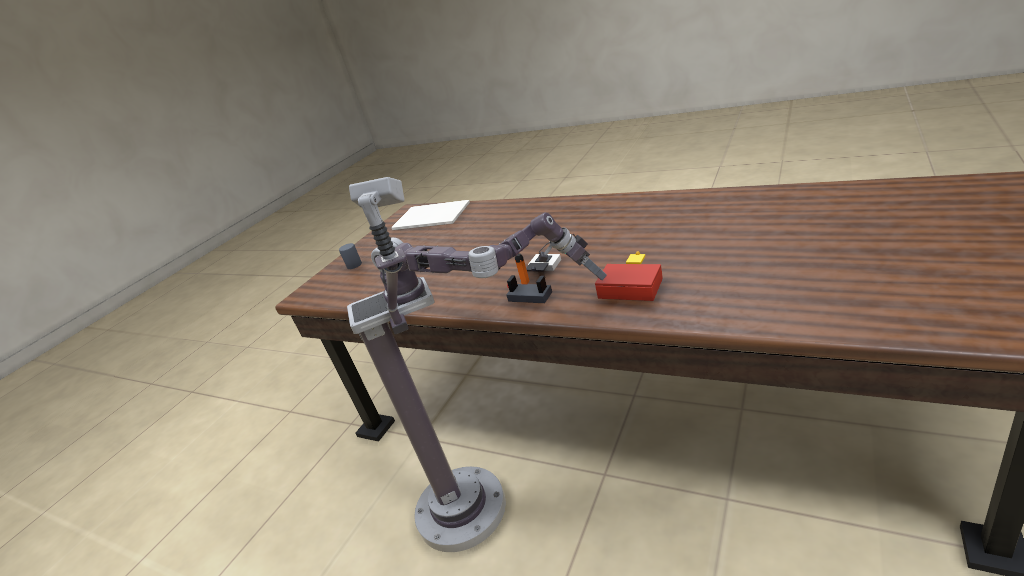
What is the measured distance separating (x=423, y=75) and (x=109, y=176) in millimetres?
3622

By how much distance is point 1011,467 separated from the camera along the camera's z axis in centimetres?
140.8

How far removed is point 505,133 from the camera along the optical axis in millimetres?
6955

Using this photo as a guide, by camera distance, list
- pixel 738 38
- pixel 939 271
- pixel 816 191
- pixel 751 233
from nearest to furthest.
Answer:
pixel 939 271
pixel 751 233
pixel 816 191
pixel 738 38

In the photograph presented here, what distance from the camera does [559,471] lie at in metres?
2.242

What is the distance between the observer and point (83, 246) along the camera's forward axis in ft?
15.838

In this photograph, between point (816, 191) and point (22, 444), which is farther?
point (22, 444)

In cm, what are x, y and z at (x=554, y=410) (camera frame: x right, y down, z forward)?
(19.5, 56.3, 254.7)

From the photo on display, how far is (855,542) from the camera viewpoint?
1726 mm

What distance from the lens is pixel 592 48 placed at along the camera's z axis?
594.3cm

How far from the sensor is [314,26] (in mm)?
6946

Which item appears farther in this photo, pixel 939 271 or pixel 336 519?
pixel 336 519

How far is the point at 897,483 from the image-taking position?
1855mm

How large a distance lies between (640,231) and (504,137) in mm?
5036

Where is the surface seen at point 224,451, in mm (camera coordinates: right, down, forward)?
(-1495, 850, 2881)

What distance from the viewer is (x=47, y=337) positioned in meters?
4.587

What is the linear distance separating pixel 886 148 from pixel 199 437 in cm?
488.9

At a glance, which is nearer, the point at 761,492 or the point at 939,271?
the point at 939,271

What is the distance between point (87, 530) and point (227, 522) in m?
0.781

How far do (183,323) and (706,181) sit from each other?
4259 millimetres

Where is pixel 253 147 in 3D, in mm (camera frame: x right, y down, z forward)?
(-2916, -1585, 6248)

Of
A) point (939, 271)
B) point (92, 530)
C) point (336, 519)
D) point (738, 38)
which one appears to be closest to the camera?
point (939, 271)

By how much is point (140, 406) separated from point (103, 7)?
376.0cm
